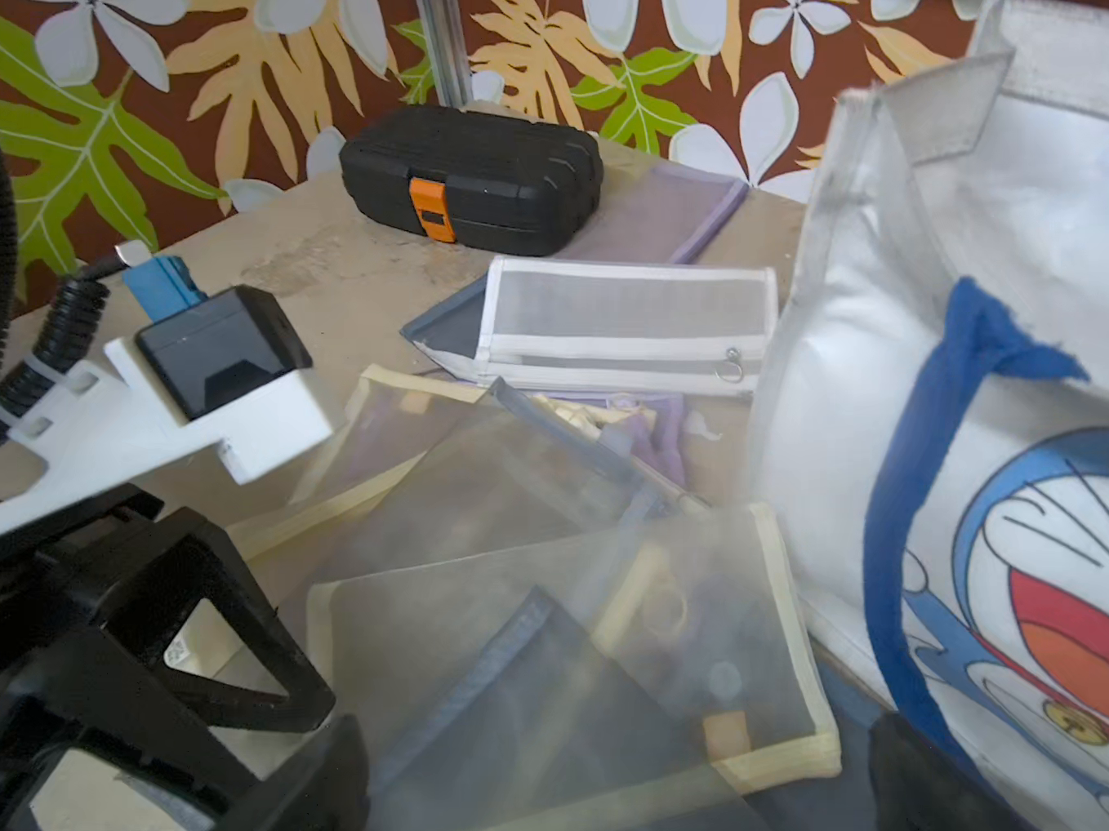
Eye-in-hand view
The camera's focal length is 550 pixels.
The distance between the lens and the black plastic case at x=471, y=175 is 0.495 m.
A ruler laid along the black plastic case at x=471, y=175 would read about 0.255 m.
